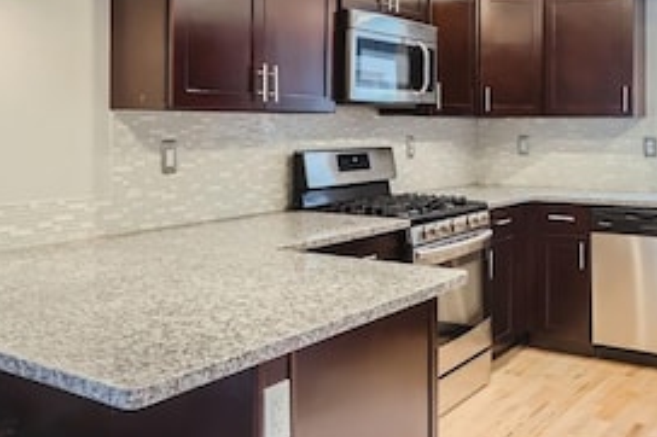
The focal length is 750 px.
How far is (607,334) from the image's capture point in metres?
4.06

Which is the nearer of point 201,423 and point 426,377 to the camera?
point 201,423

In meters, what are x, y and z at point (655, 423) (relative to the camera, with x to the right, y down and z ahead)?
(1.43, 0.88, 3.29)

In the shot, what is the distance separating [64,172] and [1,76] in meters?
0.39

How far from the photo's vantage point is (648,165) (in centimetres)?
445

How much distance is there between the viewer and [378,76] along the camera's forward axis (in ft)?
11.5

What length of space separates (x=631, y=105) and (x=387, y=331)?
3083mm

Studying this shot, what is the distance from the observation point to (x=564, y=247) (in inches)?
164

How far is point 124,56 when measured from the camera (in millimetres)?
2713

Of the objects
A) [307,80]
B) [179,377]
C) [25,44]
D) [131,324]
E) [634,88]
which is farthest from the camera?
[634,88]

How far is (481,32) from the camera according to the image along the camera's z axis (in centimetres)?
444

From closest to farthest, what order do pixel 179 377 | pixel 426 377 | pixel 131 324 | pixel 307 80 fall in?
pixel 179 377, pixel 131 324, pixel 426 377, pixel 307 80

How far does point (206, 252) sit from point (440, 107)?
7.01 ft

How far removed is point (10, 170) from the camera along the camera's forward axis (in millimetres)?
2496

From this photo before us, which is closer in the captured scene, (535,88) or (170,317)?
(170,317)

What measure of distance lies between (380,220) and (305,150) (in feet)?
2.24

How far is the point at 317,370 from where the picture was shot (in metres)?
1.60

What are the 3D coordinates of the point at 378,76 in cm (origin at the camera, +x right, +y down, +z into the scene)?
(24, -69, 351)

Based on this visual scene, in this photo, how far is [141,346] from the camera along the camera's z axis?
4.49 ft

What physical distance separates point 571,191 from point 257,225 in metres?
2.31

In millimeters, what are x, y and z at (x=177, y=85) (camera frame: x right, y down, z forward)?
(-523, -472, 2622)

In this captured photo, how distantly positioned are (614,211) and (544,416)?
1234 mm

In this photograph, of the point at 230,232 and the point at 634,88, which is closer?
the point at 230,232
